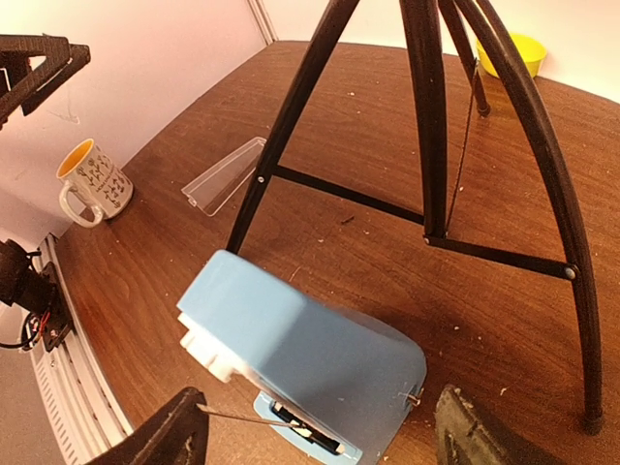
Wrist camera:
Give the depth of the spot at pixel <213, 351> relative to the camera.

8.5 cm.

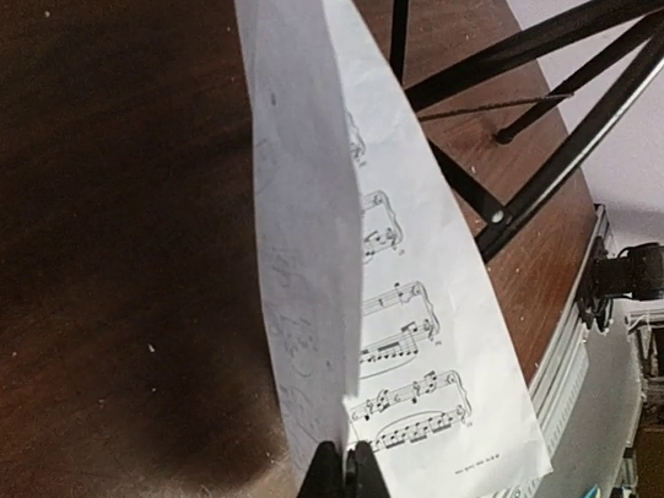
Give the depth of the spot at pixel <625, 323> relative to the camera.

73.5 cm.

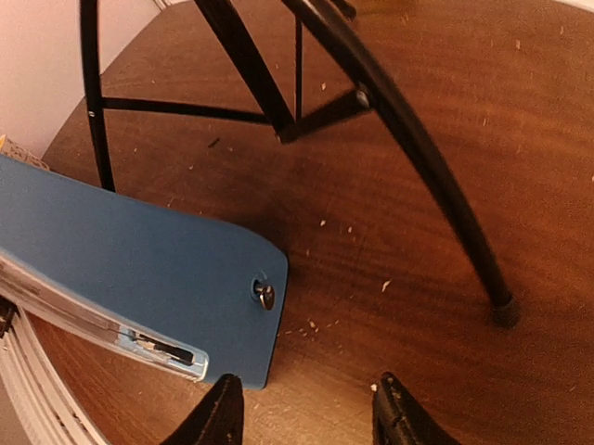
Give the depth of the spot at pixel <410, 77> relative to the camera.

27.1 cm.

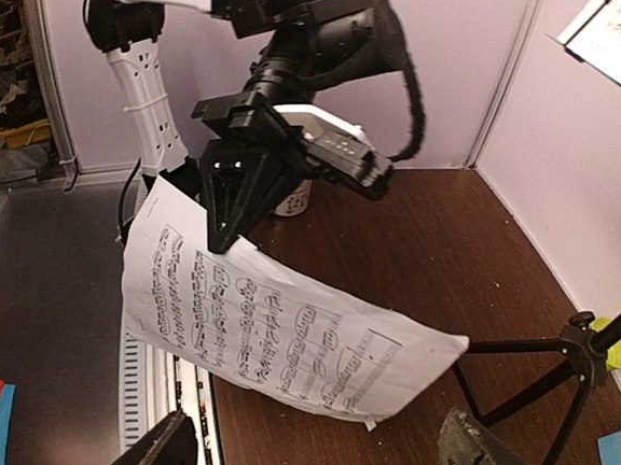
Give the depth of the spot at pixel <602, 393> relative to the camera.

47.7 cm.

